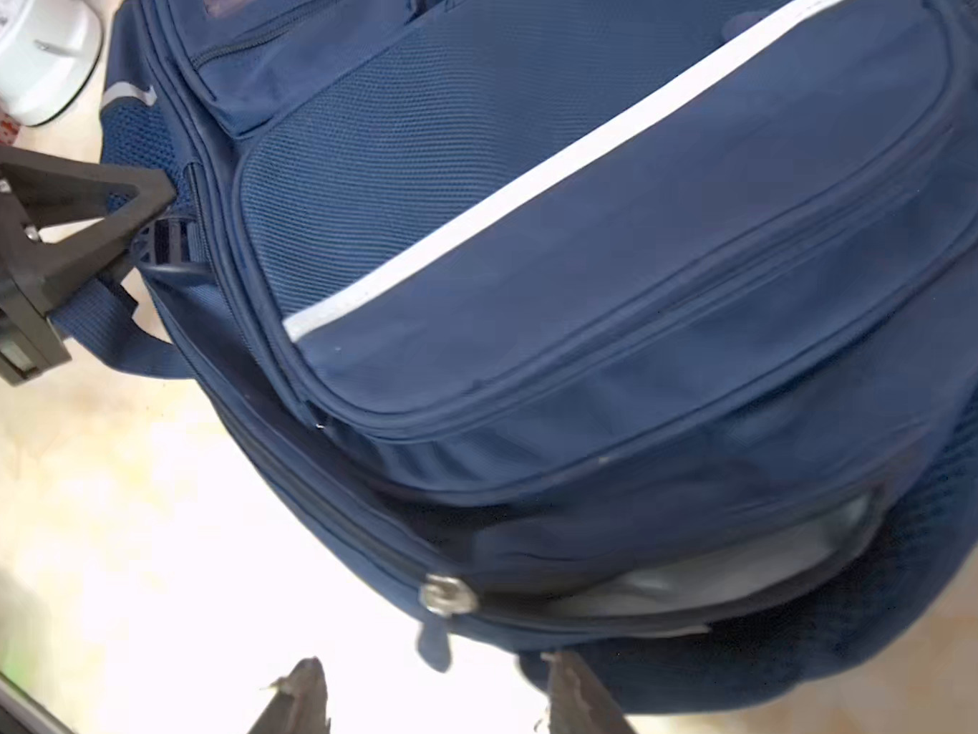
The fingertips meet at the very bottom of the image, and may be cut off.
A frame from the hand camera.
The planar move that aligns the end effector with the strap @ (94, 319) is 15 centimeters to the left and 3 centimeters up.
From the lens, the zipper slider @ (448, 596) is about 13 centimeters away.
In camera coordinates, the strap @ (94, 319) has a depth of 21 centimeters.
